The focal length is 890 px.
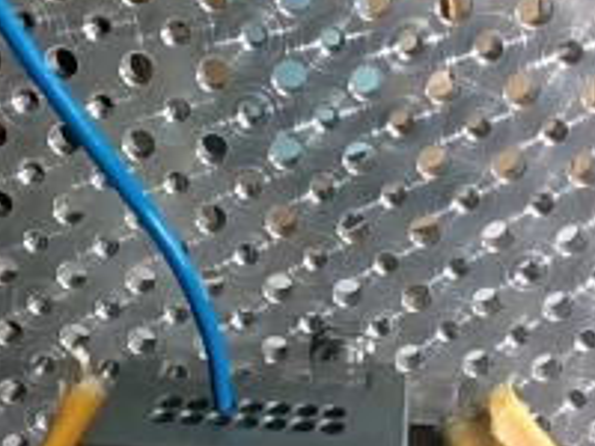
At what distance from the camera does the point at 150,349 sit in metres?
0.27

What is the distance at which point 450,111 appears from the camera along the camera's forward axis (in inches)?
9.49

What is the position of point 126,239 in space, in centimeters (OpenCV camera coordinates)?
(-4.9, 0.5, 25.5)

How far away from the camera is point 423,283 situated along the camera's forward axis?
0.846 feet

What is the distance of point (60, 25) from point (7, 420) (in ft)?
0.41

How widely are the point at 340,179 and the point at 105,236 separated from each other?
6.9cm

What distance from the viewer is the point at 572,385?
26.7 cm

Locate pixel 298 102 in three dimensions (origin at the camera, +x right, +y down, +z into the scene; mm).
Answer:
(0, -32, 241)

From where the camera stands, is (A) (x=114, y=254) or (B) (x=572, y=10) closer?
(B) (x=572, y=10)

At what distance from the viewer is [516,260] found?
255 mm

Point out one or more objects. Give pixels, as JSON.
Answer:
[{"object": "blue cable", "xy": [90, 144]}, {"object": "connector", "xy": [245, 432]}]

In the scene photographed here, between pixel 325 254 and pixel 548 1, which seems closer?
pixel 548 1

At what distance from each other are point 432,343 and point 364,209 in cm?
4.7

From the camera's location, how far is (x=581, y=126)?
24.1 centimetres

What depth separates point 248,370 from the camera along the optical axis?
10.63 inches

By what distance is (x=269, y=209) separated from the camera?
0.825 ft

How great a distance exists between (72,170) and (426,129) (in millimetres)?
97
